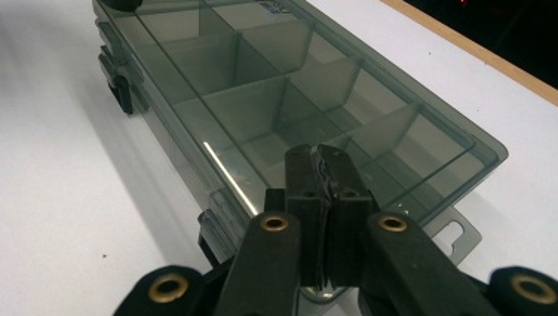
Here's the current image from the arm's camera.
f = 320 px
- Tell me how far into the scene the spot at pixel (73,58) sits, measured from the camera. (Unit: centimeters)
- 21.4 cm
- Tell me how far into the scene the spot at pixel (46,76) sits, measured from the camera. (Unit: centimeters)
- 19.8 cm
- Tell me how far into the scene the spot at pixel (471,76) sits, measured from the camera. (Unit: centimeters)
- 30.5 cm
- Tell me how far into the scene the spot at pixel (484,70) sits, measured from the camera. (Unit: centimeters)
- 32.0 cm
- Tell me how far into the scene the spot at pixel (290,214) sits, measured from the camera. (Unit: centimeters)
- 7.6 cm
